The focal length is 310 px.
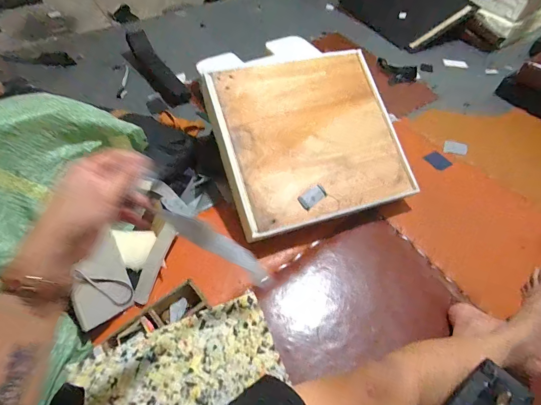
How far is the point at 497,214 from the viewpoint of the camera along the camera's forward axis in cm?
112.0

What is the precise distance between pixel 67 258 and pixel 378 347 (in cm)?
69.6

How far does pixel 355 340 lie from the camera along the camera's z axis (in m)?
0.759

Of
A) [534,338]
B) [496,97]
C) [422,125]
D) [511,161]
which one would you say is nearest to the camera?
[534,338]

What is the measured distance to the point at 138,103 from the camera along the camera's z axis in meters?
1.269

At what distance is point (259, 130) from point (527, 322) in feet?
2.545

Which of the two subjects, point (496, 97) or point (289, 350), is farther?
point (496, 97)

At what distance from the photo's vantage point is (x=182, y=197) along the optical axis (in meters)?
0.991

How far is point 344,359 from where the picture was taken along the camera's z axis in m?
0.735

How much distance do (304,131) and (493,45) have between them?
1421 mm

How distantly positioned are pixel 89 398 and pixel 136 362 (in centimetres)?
8.8

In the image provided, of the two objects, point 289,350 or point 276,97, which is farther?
point 276,97

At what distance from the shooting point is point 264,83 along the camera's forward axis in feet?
3.130

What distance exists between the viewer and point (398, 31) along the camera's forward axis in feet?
6.010

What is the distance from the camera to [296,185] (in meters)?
0.879

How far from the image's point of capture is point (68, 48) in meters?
1.777

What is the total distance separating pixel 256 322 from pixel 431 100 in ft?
4.279

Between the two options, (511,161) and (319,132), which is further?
(511,161)

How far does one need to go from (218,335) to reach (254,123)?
570 mm

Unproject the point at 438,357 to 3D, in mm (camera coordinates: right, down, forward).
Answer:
(308, 285, 576)

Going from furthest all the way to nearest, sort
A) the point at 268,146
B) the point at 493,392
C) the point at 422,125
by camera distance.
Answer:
the point at 422,125 → the point at 268,146 → the point at 493,392

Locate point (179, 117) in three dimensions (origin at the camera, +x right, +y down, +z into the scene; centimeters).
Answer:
(-32.9, -30.9, 114.1)

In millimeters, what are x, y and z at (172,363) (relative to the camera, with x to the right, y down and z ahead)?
(-184, 302, 590)
